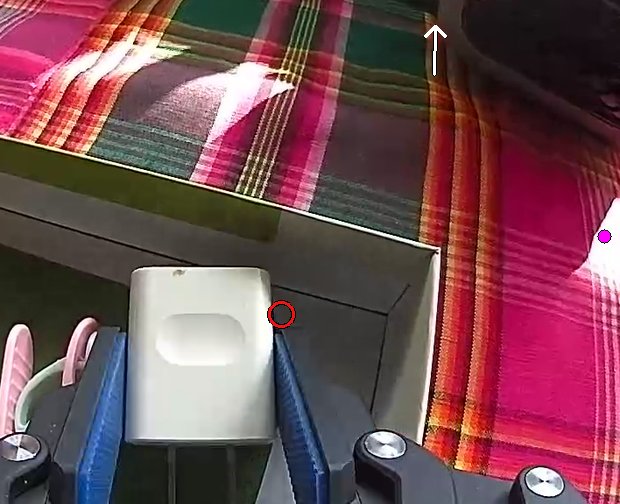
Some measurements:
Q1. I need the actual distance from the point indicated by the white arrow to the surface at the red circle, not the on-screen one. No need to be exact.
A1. ~7 in

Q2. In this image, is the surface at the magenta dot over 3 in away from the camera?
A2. yes

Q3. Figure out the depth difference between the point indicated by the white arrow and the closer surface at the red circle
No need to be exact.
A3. 4 in farther.

